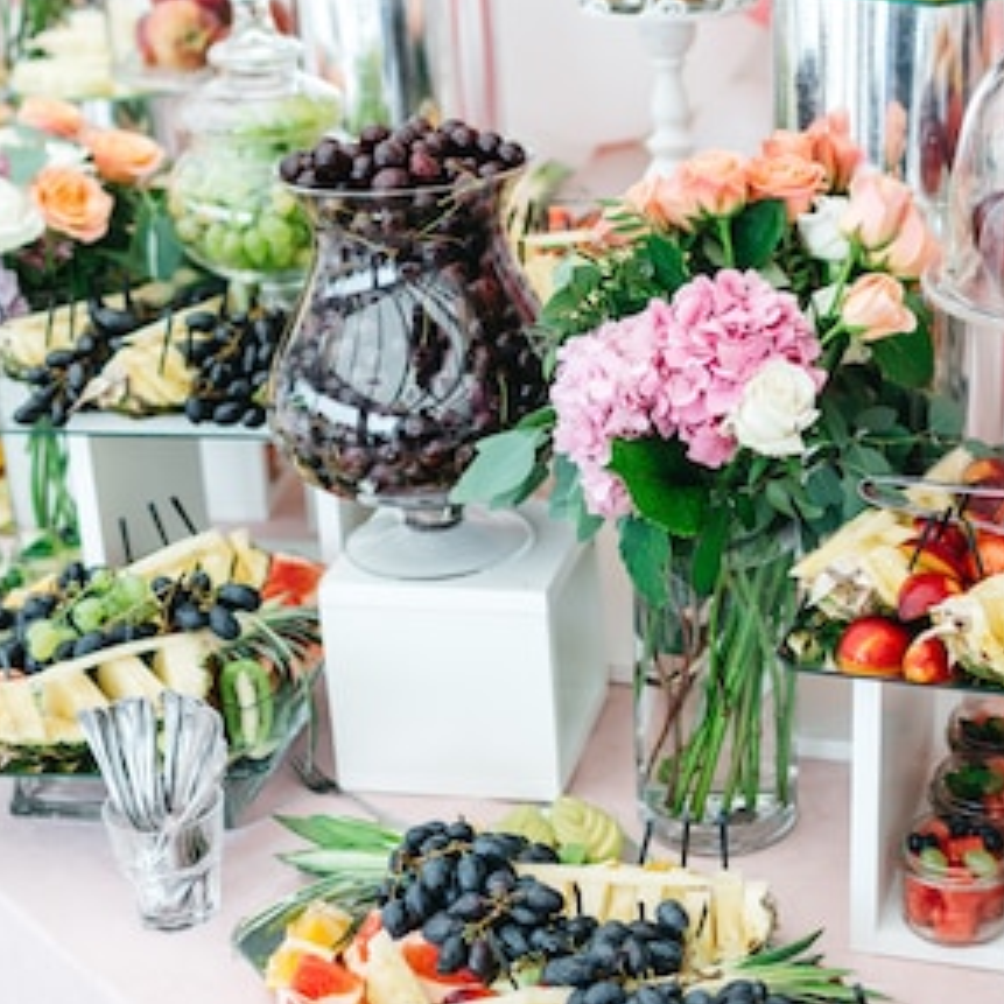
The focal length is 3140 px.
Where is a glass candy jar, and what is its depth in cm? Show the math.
Position in the image: (407, 341)
Opposite edges: (407, 124), (407, 575)
Apparent size = 575 - 124 = 451 px
Real size ~ 32.8 cm
Depth = focal length * real size / apparent size = 3140 * 32.8 / 451 = 228.4 cm
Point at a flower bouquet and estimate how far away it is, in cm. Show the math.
Position in the image: (729, 432)
Opposite edges: (673, 823), (771, 138)
Apparent size = sqrt((771 - 673)**2 + (823 - 138)**2) = 692 px
Real size ~ 46.9 cm
Depth = focal length * real size / apparent size = 3140 * 46.9 / 692 = 212.8 cm
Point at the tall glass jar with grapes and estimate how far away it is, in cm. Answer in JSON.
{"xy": [250, 148], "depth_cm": 264.8}
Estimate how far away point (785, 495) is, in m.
2.121
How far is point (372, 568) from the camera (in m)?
2.334
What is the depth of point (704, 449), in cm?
205.5
